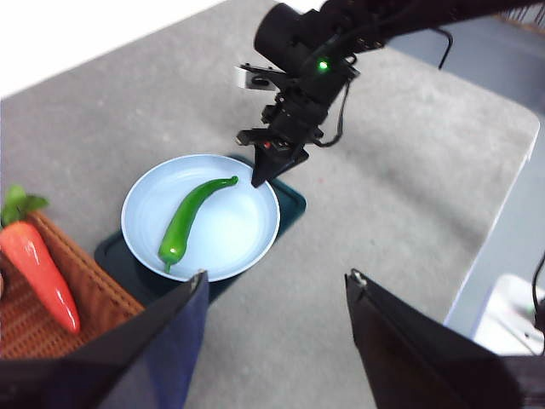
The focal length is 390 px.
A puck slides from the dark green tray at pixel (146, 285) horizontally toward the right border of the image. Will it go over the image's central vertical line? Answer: yes
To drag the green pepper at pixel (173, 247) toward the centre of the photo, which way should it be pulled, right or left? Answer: right
